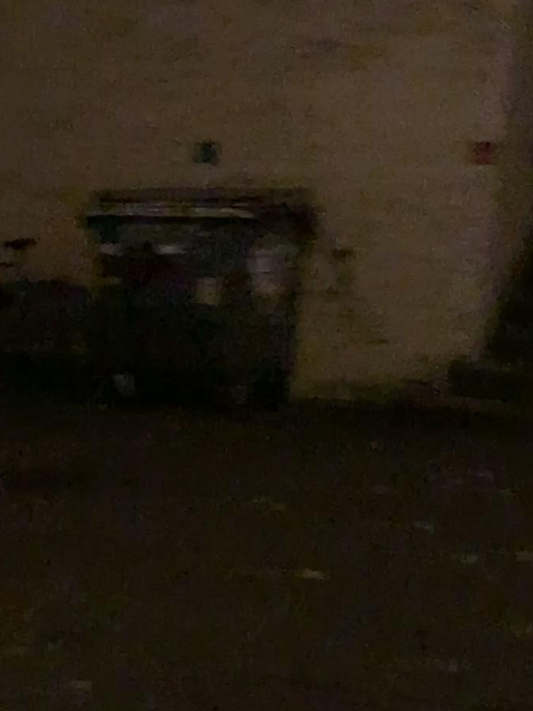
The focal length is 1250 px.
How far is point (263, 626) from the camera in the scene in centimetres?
410

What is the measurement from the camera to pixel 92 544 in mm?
4825

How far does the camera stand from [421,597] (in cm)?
441

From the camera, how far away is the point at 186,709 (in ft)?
11.2

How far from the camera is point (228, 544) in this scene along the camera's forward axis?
4.89m

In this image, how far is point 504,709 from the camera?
354 centimetres
